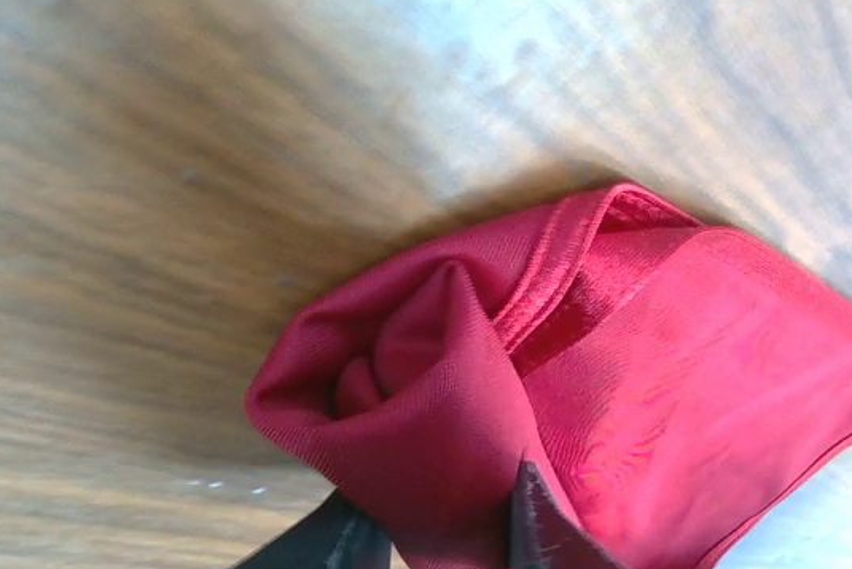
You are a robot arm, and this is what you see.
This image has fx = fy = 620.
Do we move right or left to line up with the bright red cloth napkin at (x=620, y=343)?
Right.

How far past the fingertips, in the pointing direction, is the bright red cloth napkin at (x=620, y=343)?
Around 21 millimeters.

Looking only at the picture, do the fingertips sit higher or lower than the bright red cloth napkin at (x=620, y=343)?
Lower.

